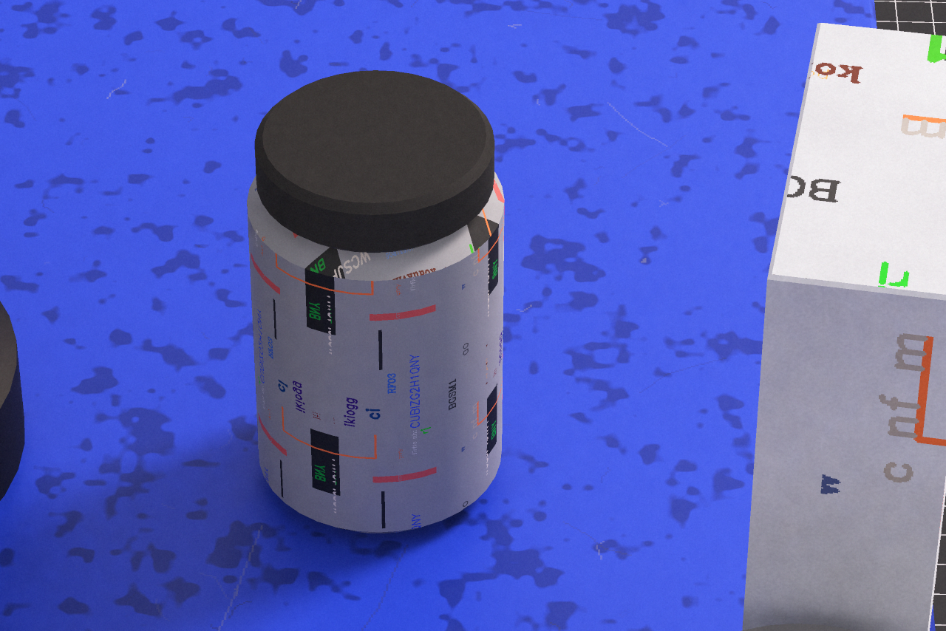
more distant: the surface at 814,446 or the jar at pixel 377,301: The jar at pixel 377,301.
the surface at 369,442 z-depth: 0.880 meters.
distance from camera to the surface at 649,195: 1.019 meters.
